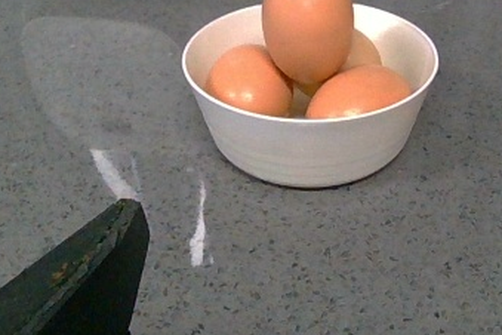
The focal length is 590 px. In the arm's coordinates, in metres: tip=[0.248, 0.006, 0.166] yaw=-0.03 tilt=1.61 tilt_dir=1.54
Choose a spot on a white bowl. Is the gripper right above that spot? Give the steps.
White bowl: pixel (310, 143)
Spot straight below the gripper: below the image
Offset right in the image ≈ -0.017 m
Offset up in the image ≈ 0.123 m
Image right, in the arm's axes = (cos(yaw), sin(yaw)) = (cos(-0.03), sin(-0.03)) = (1.000, -0.030)
Image up, in the arm's axes = (-sin(yaw), cos(yaw)) = (0.030, 1.000)
Move = offset right * image right + offset up * image up = -0.017 * (1.000, -0.030) + 0.123 * (0.030, 1.000) = (-0.013, 0.124) m
New position = tip + move = (0.248, 0.006) + (-0.013, 0.124) = (0.235, 0.130) m
Length of the move = sqrt((-0.013)^2 + 0.124^2) = 0.125 m
Lined up (within 0.02 m)? 0.125 >= 0.02, so no
